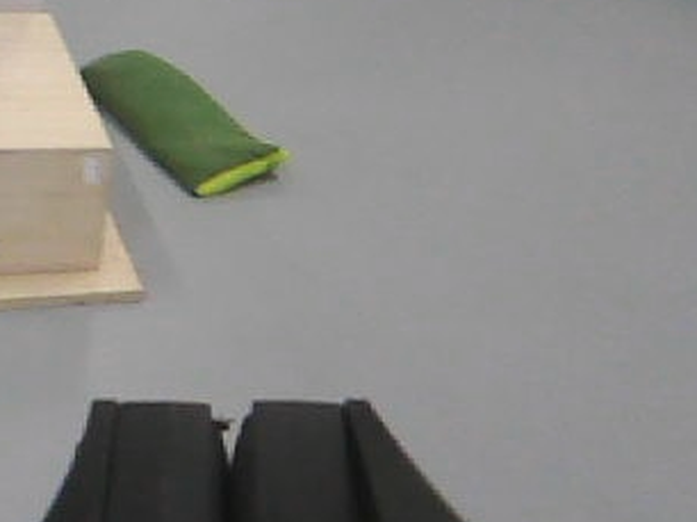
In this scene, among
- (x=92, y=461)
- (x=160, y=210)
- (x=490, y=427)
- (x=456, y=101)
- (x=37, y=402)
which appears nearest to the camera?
(x=92, y=461)

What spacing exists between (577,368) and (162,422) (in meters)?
1.642

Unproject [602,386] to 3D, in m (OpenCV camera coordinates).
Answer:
(0.362, 0.180, 1.712)

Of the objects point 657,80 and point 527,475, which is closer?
point 527,475

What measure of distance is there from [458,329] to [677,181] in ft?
2.758

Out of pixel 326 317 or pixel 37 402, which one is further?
pixel 326 317

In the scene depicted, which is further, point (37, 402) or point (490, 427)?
point (490, 427)

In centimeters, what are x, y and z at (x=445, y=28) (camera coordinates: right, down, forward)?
(23.8, -58.8, 285.8)

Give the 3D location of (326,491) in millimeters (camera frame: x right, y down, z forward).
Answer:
(-3, 25, 124)

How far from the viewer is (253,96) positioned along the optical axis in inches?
89.73

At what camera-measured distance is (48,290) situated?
5.020 feet

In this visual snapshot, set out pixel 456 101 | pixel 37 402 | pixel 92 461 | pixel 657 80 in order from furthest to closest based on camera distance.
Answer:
pixel 657 80 → pixel 456 101 → pixel 37 402 → pixel 92 461

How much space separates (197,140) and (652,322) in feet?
2.648

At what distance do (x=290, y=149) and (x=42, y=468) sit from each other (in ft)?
3.184

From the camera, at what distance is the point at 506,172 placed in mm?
2230

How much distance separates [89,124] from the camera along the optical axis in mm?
1538

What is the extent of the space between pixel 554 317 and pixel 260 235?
1.573ft

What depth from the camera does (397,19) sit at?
2.837m

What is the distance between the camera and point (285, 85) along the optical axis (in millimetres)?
2364

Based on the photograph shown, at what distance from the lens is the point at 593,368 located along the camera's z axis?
5.720ft

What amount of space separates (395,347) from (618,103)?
1.237m

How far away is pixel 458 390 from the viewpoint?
63.76 inches

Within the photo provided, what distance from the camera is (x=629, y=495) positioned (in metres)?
1.527
